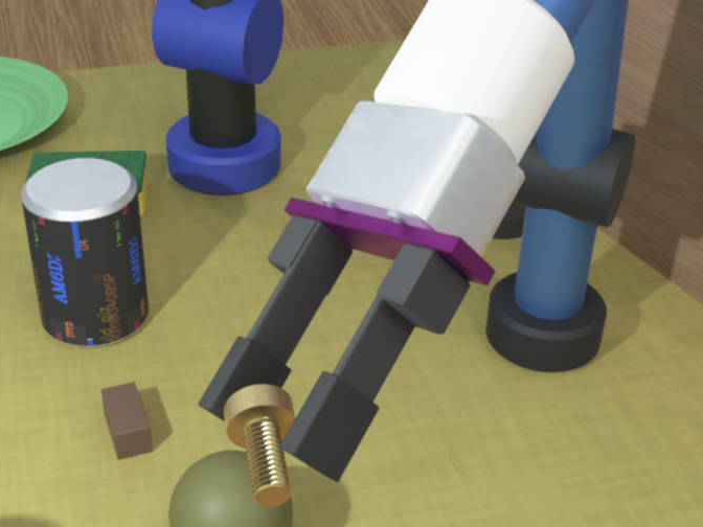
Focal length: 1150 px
the can located at (86,251) depth (from camera) = 726 mm.
farther one between the bolt located at (262,436) and pixel (277,73) = Pixel (277,73).
range to pixel (175,99) = 1073 mm.
